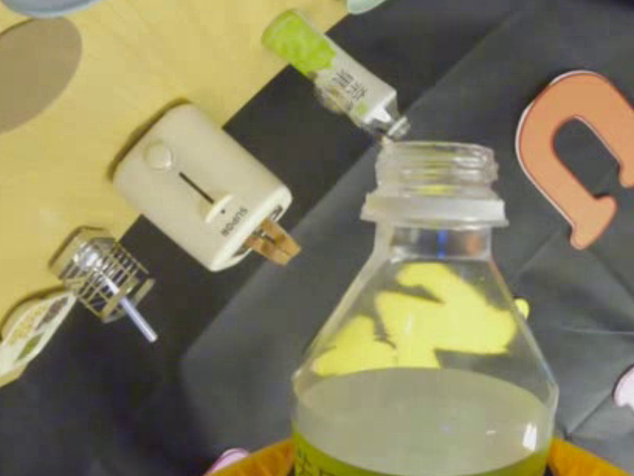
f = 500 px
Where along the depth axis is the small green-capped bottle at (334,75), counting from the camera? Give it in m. The z-distance from the camera to the small green-capped bottle at (334,75) is 0.565 m.
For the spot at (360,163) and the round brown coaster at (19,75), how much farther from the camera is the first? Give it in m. How much farther the spot at (360,163) is than the round brown coaster at (19,75) from the camera: 0.556 m.
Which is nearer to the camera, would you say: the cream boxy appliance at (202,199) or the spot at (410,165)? In the depth comparison of the cream boxy appliance at (202,199) and the spot at (410,165), the closer one is the spot at (410,165).
